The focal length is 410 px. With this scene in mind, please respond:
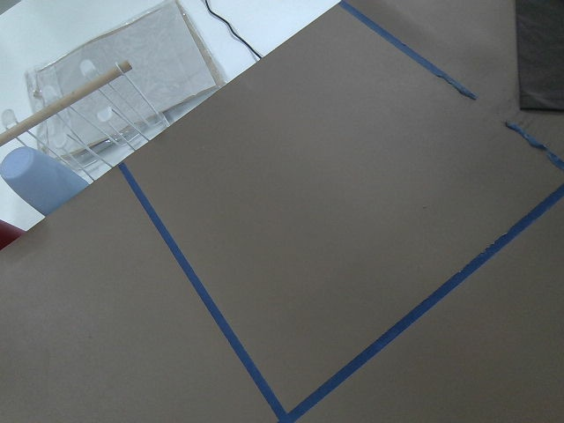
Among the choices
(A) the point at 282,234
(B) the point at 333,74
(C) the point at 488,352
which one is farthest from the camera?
(B) the point at 333,74

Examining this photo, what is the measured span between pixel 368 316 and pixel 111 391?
0.973 ft

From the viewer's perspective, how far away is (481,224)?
445 millimetres

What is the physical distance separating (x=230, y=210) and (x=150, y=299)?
14.4 centimetres

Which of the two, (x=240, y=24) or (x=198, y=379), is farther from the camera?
(x=240, y=24)

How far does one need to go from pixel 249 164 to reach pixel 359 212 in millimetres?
158

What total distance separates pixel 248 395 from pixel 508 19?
567 mm

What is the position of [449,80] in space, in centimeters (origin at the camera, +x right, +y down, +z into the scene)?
(21.3, -17.0, 52.1)

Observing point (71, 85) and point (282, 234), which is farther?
point (71, 85)

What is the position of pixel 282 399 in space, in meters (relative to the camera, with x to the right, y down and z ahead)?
(0.000, 0.189, 0.418)

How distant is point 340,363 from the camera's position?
1.377ft

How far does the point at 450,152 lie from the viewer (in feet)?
1.59

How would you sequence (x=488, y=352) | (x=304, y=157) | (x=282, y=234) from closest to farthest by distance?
(x=488, y=352) < (x=282, y=234) < (x=304, y=157)

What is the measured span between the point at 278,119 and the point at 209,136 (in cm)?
9.9

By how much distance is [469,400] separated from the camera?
385 mm

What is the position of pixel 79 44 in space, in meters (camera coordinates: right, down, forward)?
(-0.412, -0.345, 0.831)

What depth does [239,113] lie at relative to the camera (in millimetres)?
571

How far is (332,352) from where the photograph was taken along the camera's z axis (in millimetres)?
425

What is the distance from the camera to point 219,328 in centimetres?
46.0

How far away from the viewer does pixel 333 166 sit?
51.0 centimetres

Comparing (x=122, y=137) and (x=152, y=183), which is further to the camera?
(x=122, y=137)

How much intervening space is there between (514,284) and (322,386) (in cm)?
22.0

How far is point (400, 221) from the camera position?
465 mm
